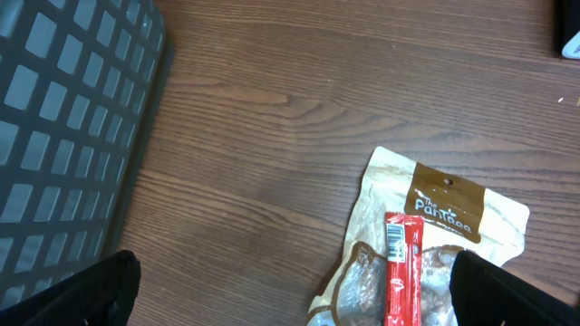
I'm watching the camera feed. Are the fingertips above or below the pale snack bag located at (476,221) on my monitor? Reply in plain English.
The fingertips appear below the pale snack bag located at (476,221) in the picture.
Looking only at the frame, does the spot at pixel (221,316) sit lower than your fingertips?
Yes.
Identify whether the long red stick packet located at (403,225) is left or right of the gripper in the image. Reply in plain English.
Compared with the jaws, the long red stick packet located at (403,225) is off to the right.
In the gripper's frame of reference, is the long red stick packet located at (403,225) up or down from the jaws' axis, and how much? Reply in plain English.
The up/down offset of the long red stick packet located at (403,225) from the tool axis, in the tool frame, is 9.3 cm down.
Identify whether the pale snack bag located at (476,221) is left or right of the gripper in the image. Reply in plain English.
Compared with the jaws, the pale snack bag located at (476,221) is off to the right.
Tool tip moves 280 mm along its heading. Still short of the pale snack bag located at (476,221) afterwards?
No.
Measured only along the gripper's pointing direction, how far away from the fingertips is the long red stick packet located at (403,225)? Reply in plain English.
The remaining forward travel before the fingers are even with the long red stick packet located at (403,225) is 14.2 cm.
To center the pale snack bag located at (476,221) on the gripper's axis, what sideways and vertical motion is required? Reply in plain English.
The alignment correction needed for the pale snack bag located at (476,221) in the gripper's frame is 17.1 cm right and 9.3 cm down.
